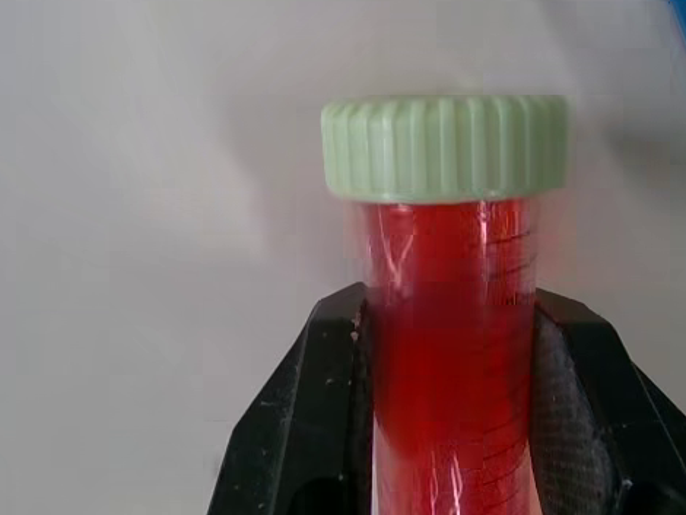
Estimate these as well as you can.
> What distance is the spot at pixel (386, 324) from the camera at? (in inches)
3.4 inches
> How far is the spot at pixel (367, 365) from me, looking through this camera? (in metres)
0.082 metres
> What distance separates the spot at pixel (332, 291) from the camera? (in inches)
3.7 inches
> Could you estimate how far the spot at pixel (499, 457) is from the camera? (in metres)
0.088 metres
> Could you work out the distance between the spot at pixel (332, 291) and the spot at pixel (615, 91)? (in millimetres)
58 millimetres
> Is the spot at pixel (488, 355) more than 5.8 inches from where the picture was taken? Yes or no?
No
